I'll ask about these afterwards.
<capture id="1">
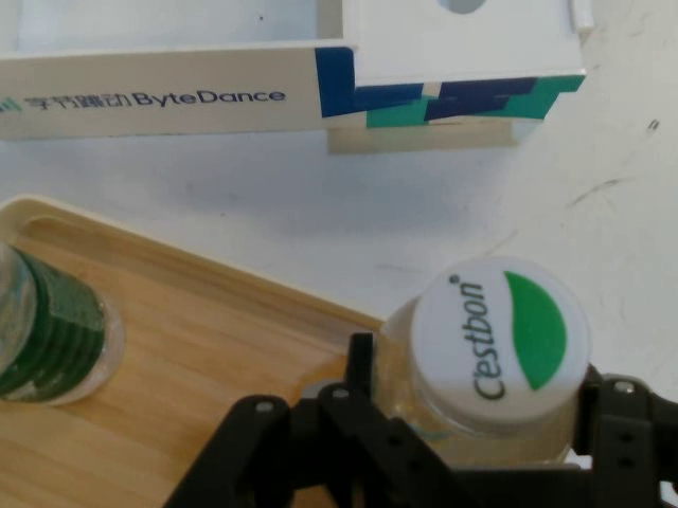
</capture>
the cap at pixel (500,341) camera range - 14.0cm
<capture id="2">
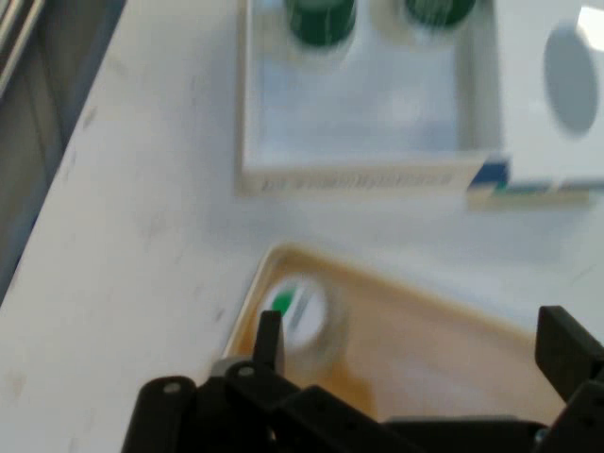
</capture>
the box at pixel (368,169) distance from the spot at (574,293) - 19.2cm
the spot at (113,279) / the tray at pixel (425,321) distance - 26.4cm
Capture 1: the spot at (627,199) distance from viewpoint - 33.6cm
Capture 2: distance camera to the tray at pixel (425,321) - 46.1cm
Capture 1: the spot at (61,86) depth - 30.2cm
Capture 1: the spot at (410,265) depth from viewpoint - 33.1cm
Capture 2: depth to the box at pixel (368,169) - 45.1cm
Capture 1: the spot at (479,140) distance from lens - 34.9cm
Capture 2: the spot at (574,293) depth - 45.9cm
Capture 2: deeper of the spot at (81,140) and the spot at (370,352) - the spot at (81,140)
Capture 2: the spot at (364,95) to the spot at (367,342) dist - 21.7cm
